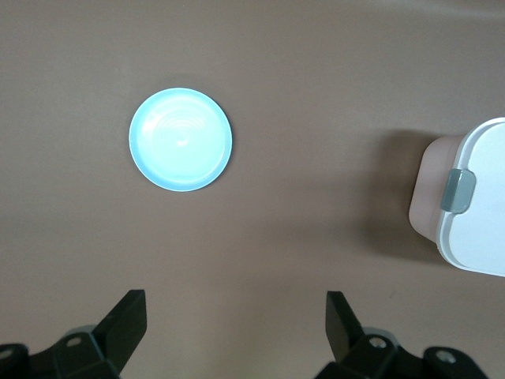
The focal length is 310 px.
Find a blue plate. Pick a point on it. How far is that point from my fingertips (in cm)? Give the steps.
Where the fingertips would meet: at (235, 308), depth ≈ 16.4 cm
Blue plate: at (179, 128), depth ≈ 56.0 cm
Forward = object depth - fingertip depth = 56.0 - 16.4 = 39.6 cm
Right of the fingertips ≈ -12.8 cm
Down from the fingertips ≈ -18.0 cm
Straight-line distance = √(forward² + right² + down²) = √(39.6² + (-12.8)² + (-18.0)²) = 45.3 cm
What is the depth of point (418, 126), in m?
0.590
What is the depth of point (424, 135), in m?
0.593
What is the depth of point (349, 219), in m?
0.611
